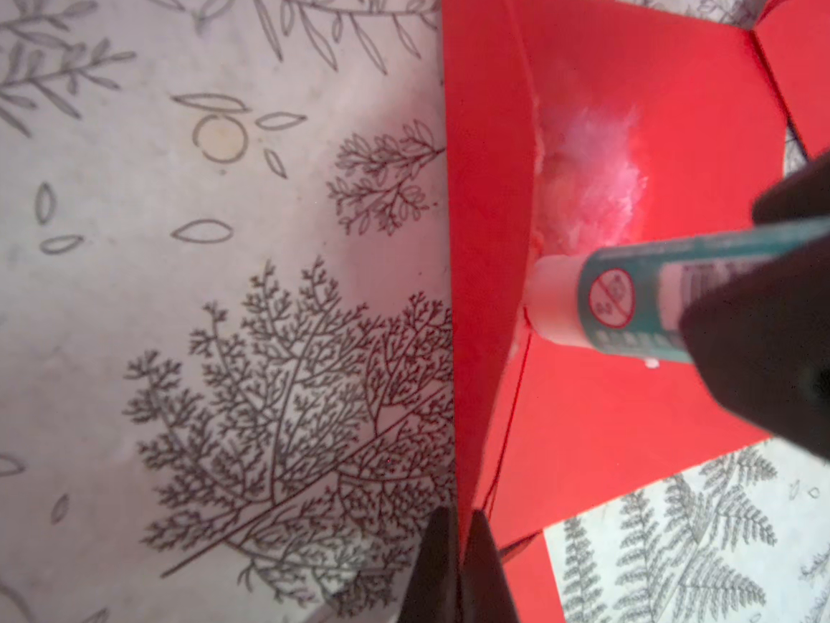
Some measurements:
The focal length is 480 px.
the open-flap envelope near (614, 109) along-axis offset from the gripper tips = 0.048 m
gripper-frame in-plane TCP move to the open-flap envelope near (614, 109) = 0.032 m to the right, 0.066 m up
TCP vertical move in camera frame for the white teal-banded glue stick near (610, 300) = Up
